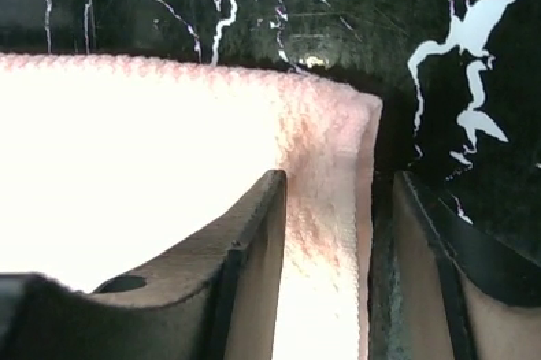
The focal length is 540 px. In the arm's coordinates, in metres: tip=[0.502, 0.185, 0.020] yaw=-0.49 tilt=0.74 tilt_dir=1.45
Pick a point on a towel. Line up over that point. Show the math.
Towel: at (63, 169)
Going straight down, the gripper lands at: (338, 183)
Error right in the image ≈ -0.093 m
Error up in the image ≈ -0.002 m
Image right, in the arm's axes = (cos(yaw), sin(yaw)) = (cos(-0.49), sin(-0.49)) = (0.882, -0.471)
Image up, in the arm's axes = (-sin(yaw), cos(yaw)) = (0.471, 0.882)
Move = error right × image right + error up × image up = -0.093 × (0.882, -0.471) + (-0.002) × (0.471, 0.882) = (-0.083, 0.042) m
New position = tip + move = (0.502, 0.185) + (-0.083, 0.042) = (0.419, 0.227) m
Distance to move = √((-0.083)² + 0.042²) = 0.093 m
Already lined up (within 0.02 m)? 0.093 ≥ 0.02, so no
